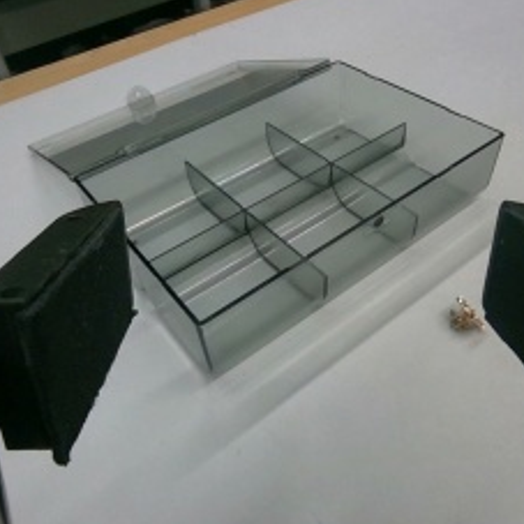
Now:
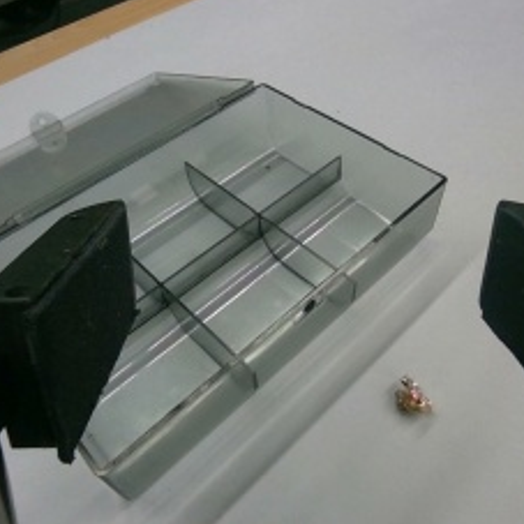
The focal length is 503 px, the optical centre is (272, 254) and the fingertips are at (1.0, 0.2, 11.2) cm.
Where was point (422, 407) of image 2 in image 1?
[474, 323]
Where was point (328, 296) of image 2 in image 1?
[390, 232]
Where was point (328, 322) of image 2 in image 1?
[389, 258]
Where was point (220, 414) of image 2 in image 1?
[290, 319]
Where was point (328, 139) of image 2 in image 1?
[396, 108]
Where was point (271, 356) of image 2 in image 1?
[338, 276]
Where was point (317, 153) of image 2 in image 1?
[383, 123]
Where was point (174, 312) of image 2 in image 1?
[252, 238]
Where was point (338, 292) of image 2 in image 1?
[399, 230]
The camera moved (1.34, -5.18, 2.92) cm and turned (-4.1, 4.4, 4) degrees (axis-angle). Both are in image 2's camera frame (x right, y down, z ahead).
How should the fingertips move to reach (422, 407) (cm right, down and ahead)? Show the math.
Match in image 1: (474, 323)
Lens distortion: small
Corrected for the turn = (474, 323) rotated by (4.1, -4.4, -4) degrees = (432, 273)
Shift in y = 273 - 407 = -134 px
Pixels from centre = 273 - 254 = 19 px
Depth = (focal length · move down - pixels from centre · move ahead) / shift = (503 · (-5.18) - 19 · 2.92) / (-134) = (-2605.54 - 55.48) / (-134) = -2661.02 / (-134) = 19.9 cm
Right of the camera = (x - centre x) · depth / focal length = (422 - 272) · 19.9 / 503 = 5.9 cm
Down from the camera = (y - centre y) · depth / focal length = (407 - 254) · 19.9 / 503 = 6.1 cm
From the fingertips = (right, down, depth) - fingertips = (5.9, 6.1, 19.9) - (1.0, 0.2, 11.2) = (4.9, 5.9, 8.7) cm
Between the fingers? no
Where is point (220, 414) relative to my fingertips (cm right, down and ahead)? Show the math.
Match in image 1: (290, 319)
Lens distortion: small
Corrected for the turn = (290, 319) rotated by (4.1, -4.4, -4) degrees = (255, 283)
Shift in y = 283 - 414 = -131 px
Pixels from centre = 283 - 254 = 29 px
Depth = (focal length · move down - pixels from centre · move ahead) / shift = (503 · (-5.18) - 29 · 2.92) / (-131) = (-2605.54 - 84.68) / (-131) = -2690.22 / (-131) = 20.5 cm
Right of the camera = (x - centre x) · depth / focal length = (220 - 272) · 20.5 / 503 = -2.1 cm
Down from the camera = (y - centre y) · depth / focal length = (414 - 254) · 20.5 / 503 = 6.5 cm
From the fingertips = (right, down, depth) - fingertips = (-2.1, 6.5, 20.5) - (1.0, 0.2, 11.2) = (-3.1, 6.3, 9.3) cm
Between the fingers? no
